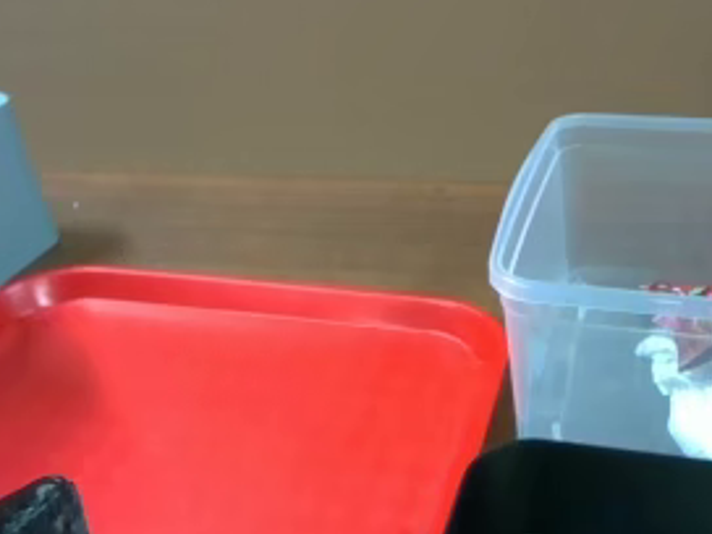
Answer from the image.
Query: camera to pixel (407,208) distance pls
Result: Estimated at 23.6 inches.
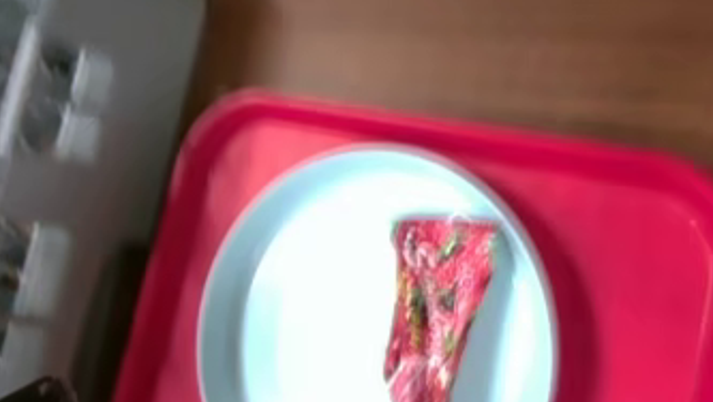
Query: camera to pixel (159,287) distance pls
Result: Estimated at 15.8 inches.
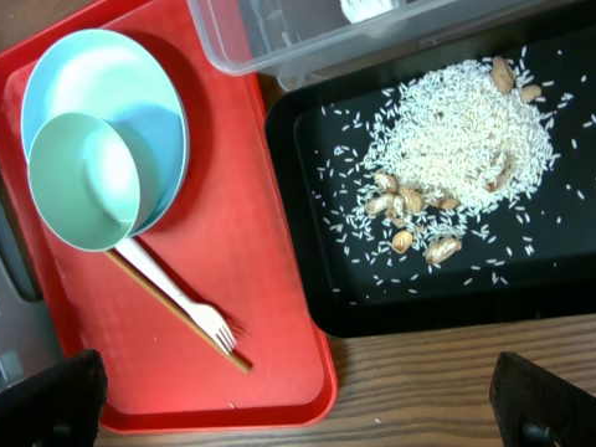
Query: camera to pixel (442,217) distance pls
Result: Estimated at 11.9 inches.
